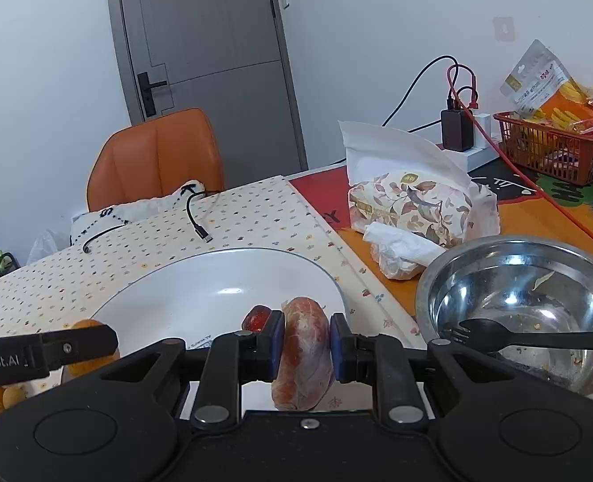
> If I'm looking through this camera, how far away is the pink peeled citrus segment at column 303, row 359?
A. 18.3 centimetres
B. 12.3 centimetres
B. 12.3 centimetres
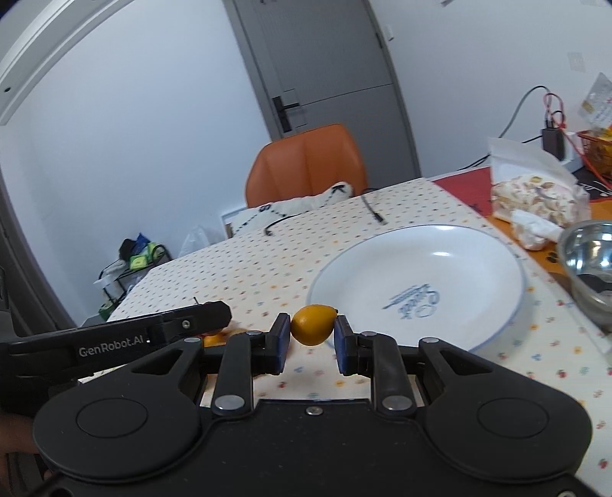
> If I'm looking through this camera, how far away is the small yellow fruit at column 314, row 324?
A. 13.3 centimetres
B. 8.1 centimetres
A. 13.3 centimetres
